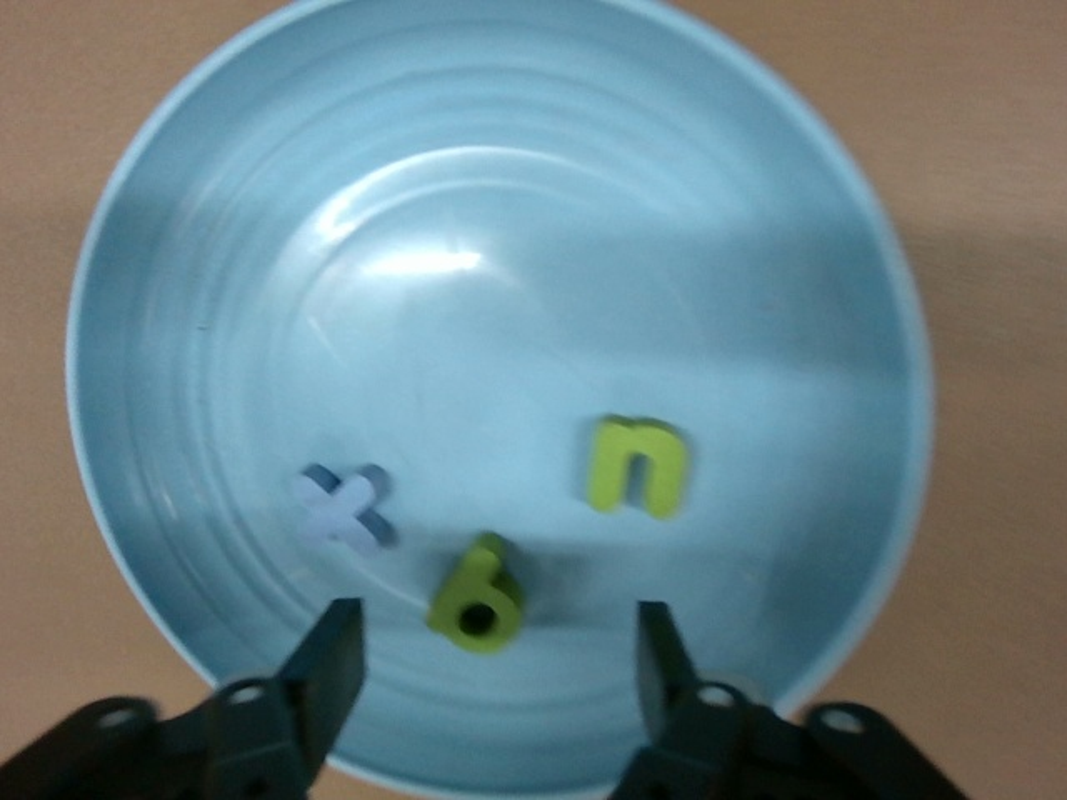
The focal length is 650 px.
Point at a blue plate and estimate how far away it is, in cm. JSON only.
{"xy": [417, 237], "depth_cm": 15.9}
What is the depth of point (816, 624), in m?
0.156
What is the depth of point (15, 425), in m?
0.190
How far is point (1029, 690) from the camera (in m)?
0.178
